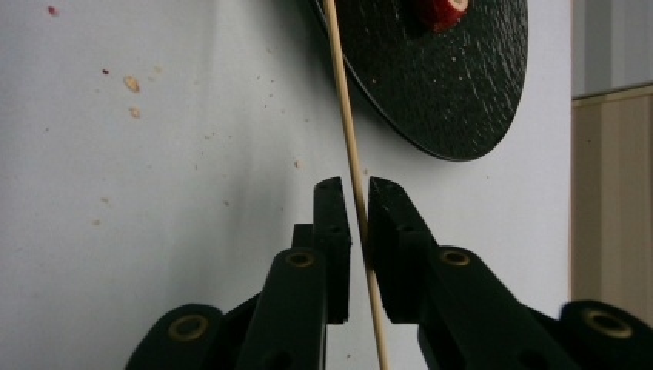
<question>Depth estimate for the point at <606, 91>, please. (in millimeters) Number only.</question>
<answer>1162</answer>
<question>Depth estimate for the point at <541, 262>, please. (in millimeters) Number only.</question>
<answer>306</answer>
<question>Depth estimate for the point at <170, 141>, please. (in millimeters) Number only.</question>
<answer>101</answer>
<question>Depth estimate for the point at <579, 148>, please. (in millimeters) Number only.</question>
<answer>1227</answer>
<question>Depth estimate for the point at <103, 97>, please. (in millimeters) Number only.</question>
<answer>90</answer>
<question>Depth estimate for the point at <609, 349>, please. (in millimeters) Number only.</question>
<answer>49</answer>
